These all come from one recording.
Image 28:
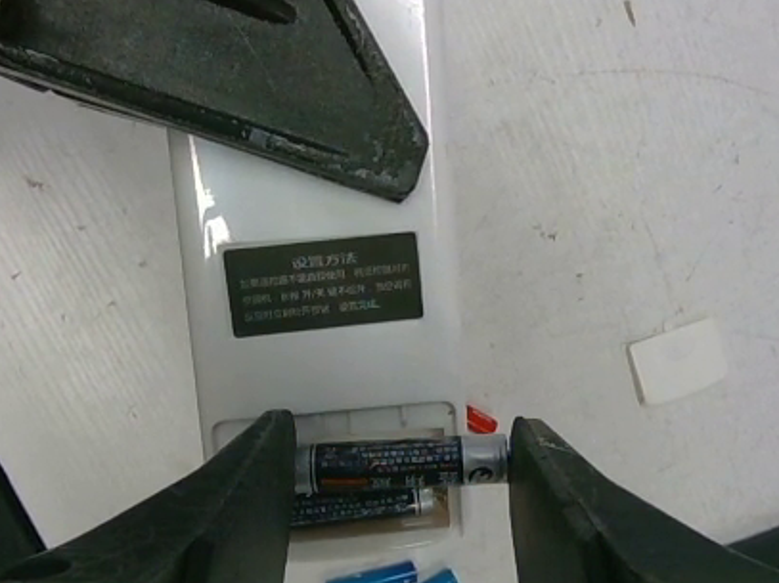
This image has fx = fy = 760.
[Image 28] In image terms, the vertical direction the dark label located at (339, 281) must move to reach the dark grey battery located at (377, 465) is down.
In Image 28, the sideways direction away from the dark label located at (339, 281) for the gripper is right.
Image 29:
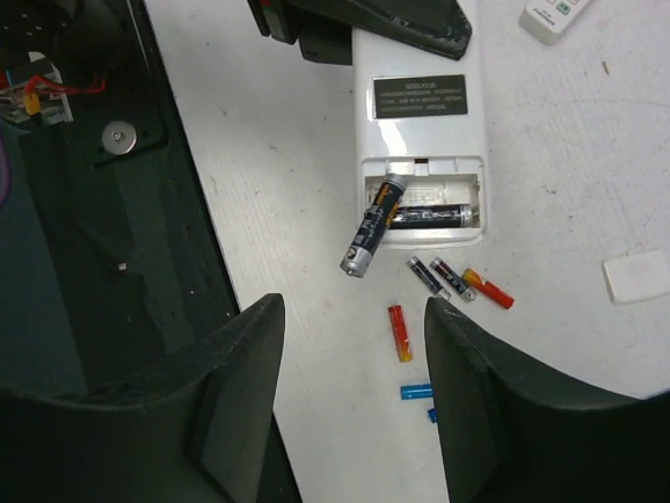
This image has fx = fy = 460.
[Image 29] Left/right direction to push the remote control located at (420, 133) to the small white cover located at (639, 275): right.
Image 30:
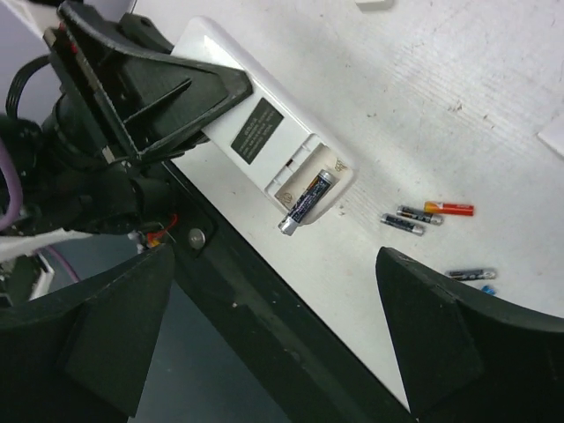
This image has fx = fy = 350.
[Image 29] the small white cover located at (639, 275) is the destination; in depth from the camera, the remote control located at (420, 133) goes farther
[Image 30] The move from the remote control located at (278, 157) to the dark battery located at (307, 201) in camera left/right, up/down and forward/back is 0.016 m right, 0.025 m down and 0.001 m back.
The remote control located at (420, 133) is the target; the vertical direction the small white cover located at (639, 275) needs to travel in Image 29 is up.
